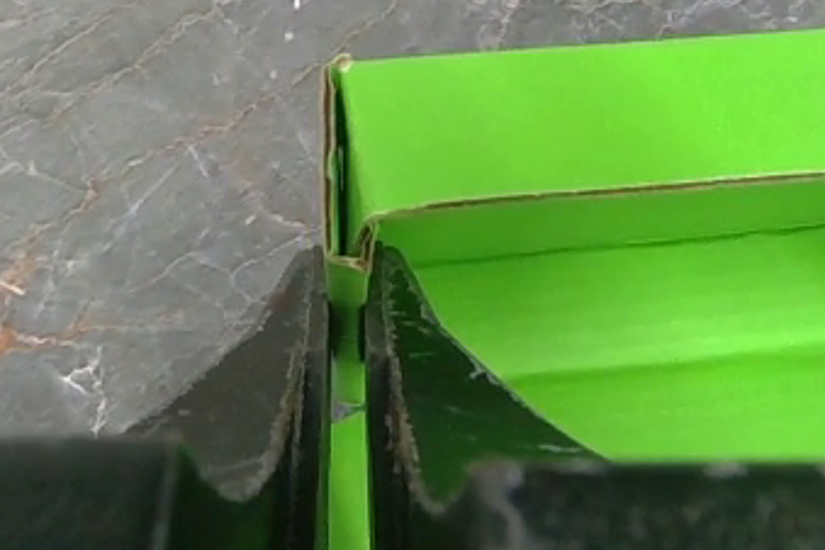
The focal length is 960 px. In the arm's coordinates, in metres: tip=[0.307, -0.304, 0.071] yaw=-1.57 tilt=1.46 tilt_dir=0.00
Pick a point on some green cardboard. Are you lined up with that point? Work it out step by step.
Green cardboard: pixel (716, 247)
Going straight down, the gripper lands at: (350, 278)
Error right in the image ≈ 0.074 m
Error up in the image ≈ 0.024 m
Image right, in the arm's axes = (cos(yaw), sin(yaw)) = (cos(-1.57), sin(-1.57)) = (0.001, -1.000)
Image up, in the arm's axes = (-sin(yaw), cos(yaw)) = (1.000, 0.001)
Move = error right × image right + error up × image up = 0.074 × (0.001, -1.000) + 0.024 × (1.000, 0.001) = (0.024, -0.074) m
Goal = tip + move = (0.307, -0.304) + (0.024, -0.074) = (0.331, -0.378) m
Length of the move = √(0.024² + (-0.074)²) = 0.078 m
Lined up (within 0.02 m)? 0.078 ≥ 0.02, so no
